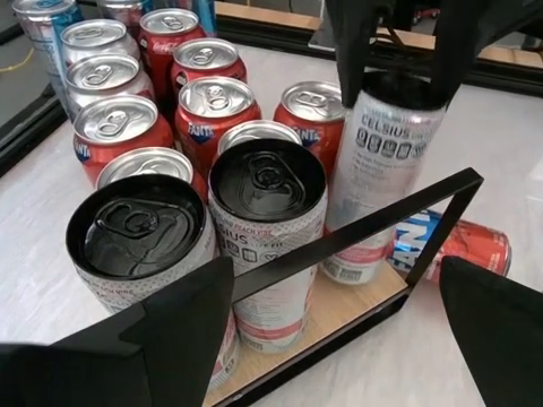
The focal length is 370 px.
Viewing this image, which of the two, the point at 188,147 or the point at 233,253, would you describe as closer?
the point at 233,253

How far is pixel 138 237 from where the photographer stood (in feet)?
0.484

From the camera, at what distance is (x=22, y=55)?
227.7 cm

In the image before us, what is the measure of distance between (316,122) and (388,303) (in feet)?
0.530

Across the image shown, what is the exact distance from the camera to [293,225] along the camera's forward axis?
0.516 feet

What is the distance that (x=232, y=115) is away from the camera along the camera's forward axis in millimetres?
257

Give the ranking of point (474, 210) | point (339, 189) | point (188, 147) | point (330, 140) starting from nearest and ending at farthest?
point (339, 189) → point (330, 140) → point (188, 147) → point (474, 210)

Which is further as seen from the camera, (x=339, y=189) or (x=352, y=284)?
(x=352, y=284)

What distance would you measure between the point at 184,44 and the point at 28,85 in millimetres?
2198

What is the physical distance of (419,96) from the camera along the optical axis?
19.2 cm

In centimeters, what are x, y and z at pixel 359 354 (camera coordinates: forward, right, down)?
(31.0, 7.6, 13.1)

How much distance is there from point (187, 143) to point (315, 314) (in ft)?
0.535

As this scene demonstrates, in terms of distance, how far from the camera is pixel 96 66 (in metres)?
0.304

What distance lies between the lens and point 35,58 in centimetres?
226.1

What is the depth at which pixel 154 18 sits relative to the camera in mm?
357

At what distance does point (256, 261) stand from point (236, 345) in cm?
11.1

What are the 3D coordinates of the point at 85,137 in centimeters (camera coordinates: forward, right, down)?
(24.2, -11.8, -4.2)
